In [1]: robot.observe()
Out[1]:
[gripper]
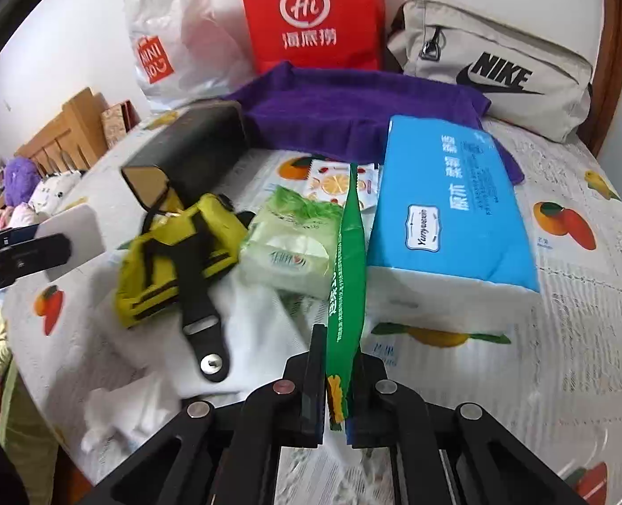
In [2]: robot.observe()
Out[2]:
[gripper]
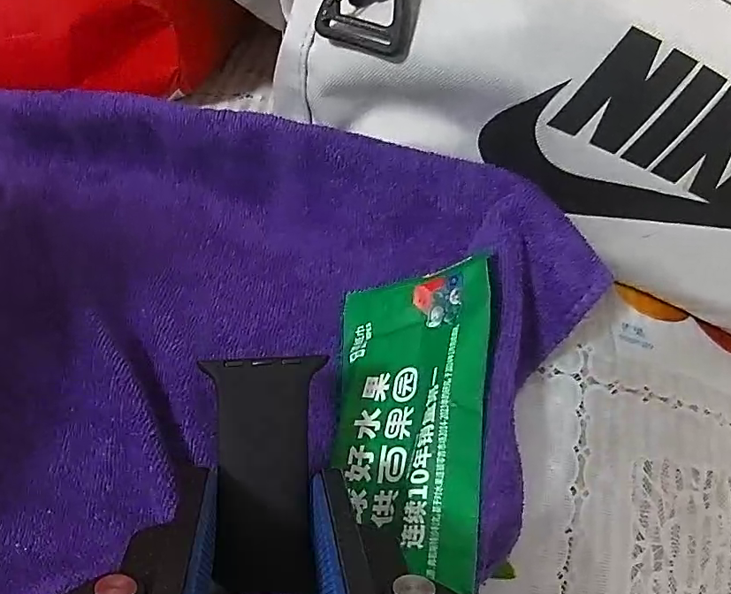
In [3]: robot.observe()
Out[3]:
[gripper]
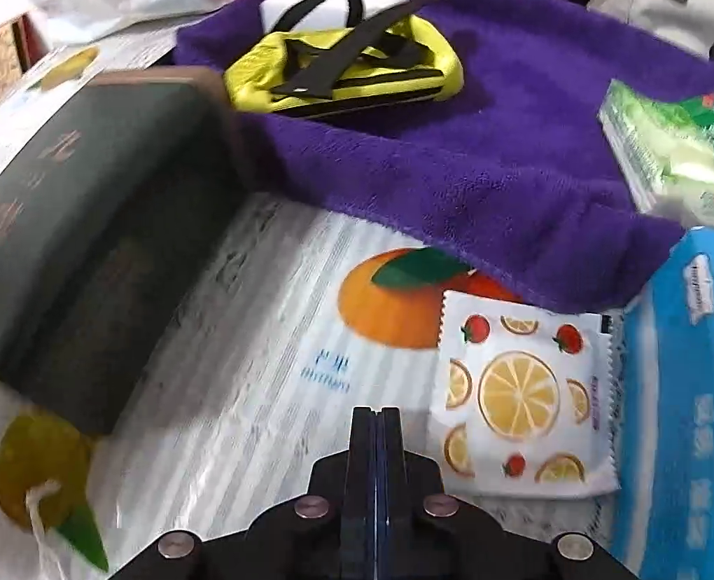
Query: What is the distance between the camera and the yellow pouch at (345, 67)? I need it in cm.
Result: 16.1 cm.
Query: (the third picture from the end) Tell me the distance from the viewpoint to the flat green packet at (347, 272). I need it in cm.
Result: Somewhere near 9.4 cm.
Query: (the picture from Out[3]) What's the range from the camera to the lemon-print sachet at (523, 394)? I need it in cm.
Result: Estimated at 12.7 cm.
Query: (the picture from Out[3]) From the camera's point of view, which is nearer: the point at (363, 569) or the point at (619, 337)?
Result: The point at (363, 569) sits closer.
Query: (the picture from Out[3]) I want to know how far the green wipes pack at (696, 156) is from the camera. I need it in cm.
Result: The green wipes pack at (696, 156) sits about 13.1 cm away.
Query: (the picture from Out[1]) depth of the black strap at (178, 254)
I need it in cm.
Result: The black strap at (178, 254) sits about 16.4 cm away.
